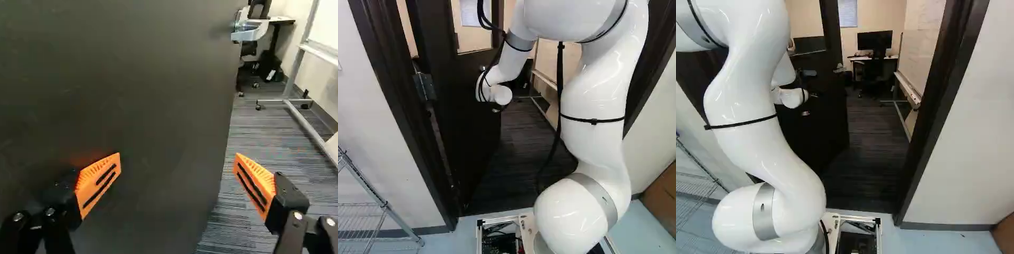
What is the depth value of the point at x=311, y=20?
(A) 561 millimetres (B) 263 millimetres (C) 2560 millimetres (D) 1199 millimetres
(D) 1199 millimetres
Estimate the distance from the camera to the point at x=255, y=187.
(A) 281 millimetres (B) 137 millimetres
(B) 137 millimetres
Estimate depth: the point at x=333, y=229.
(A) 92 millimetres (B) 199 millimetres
(A) 92 millimetres
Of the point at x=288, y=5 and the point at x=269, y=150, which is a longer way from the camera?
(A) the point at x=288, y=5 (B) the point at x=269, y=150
(A) the point at x=288, y=5
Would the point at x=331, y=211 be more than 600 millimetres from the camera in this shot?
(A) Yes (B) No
(A) Yes
